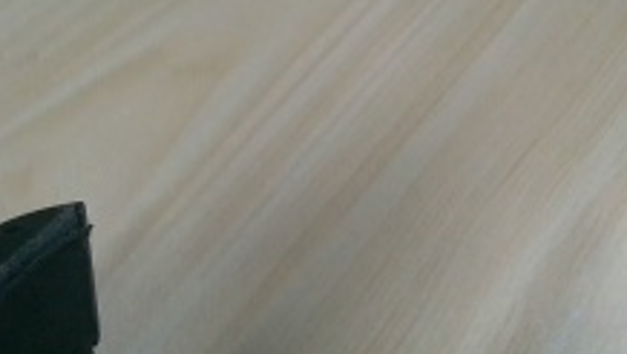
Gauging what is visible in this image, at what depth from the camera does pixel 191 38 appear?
17.5cm

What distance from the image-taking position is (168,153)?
0.156 meters

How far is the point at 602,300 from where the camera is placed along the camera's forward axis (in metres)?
0.136

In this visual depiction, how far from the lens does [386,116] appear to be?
6.36 inches

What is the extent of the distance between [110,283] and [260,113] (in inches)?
2.19

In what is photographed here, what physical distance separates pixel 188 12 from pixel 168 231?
6.9cm

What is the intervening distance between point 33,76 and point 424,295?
0.117m

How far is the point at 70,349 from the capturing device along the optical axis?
8.2 centimetres

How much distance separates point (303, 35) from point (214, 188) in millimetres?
53

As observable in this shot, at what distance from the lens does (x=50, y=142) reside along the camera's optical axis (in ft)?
0.517

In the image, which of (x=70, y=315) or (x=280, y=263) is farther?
(x=280, y=263)

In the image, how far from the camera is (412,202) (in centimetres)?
14.8

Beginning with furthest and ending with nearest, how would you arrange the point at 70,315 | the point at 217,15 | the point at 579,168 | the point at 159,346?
1. the point at 217,15
2. the point at 579,168
3. the point at 159,346
4. the point at 70,315

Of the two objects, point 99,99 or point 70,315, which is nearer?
point 70,315

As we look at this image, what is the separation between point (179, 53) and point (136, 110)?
0.071 ft

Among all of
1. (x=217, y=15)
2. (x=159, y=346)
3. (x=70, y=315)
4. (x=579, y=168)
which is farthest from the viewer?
(x=217, y=15)

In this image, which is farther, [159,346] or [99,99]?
[99,99]

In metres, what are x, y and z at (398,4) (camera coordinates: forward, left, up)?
(0.182, -0.025, 0.050)

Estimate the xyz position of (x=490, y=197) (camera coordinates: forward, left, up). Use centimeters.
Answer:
(14.9, -4.3, -0.5)

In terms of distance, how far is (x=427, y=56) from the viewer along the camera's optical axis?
0.564ft

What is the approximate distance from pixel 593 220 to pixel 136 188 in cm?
10.9

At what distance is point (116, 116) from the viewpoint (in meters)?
0.162

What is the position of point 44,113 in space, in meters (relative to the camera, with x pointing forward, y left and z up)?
(0.162, 0.069, 0.016)
